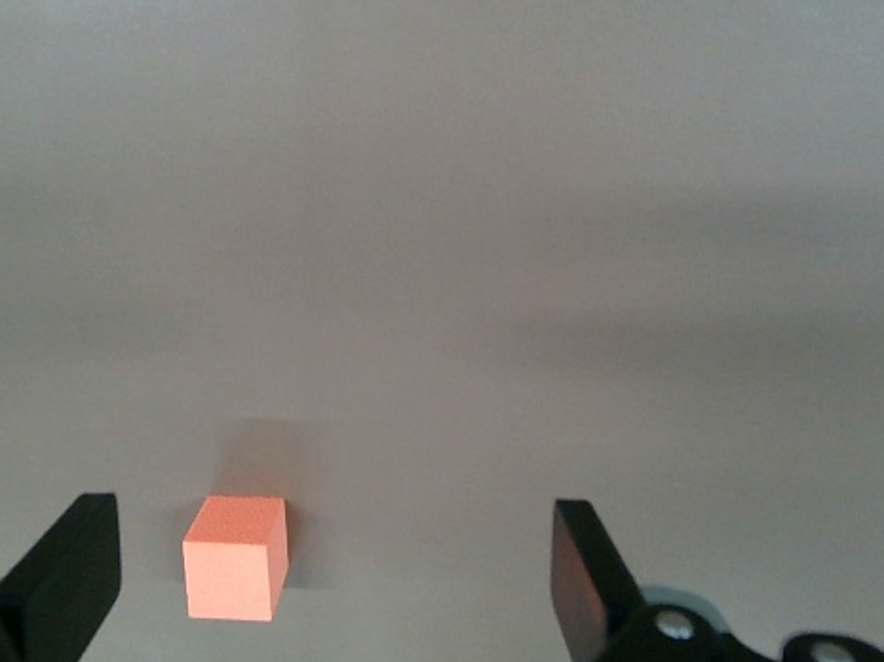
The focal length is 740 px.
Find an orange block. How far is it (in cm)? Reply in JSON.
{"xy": [236, 556], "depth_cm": 51.2}
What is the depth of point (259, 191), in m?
0.50
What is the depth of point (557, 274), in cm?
50.4
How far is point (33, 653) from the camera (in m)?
0.12
